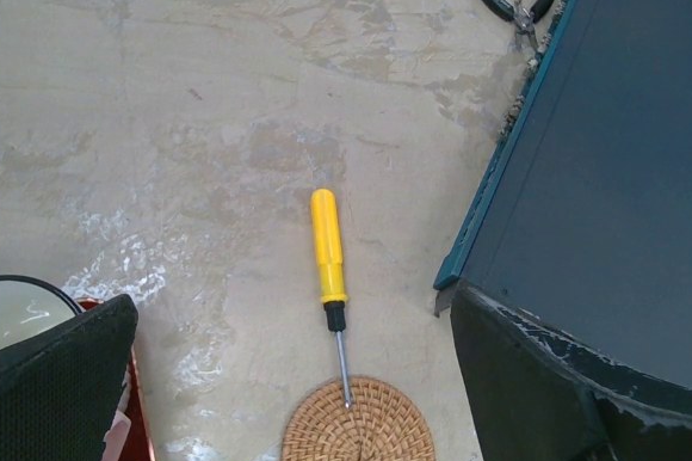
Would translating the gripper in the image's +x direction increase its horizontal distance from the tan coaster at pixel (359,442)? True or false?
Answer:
false
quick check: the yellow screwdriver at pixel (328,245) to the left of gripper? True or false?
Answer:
false
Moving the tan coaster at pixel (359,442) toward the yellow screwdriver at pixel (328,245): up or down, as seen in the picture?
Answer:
up
